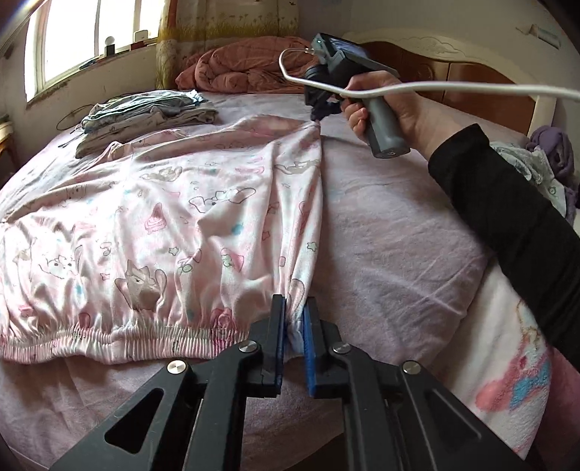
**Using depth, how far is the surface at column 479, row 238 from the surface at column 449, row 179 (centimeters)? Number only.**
7.2

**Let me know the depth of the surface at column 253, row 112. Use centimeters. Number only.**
53.1

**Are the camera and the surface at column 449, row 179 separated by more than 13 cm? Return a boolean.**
True

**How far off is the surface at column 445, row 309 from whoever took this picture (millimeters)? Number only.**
136

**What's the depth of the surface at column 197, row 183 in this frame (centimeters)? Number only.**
21.0

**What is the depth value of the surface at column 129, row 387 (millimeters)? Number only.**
79

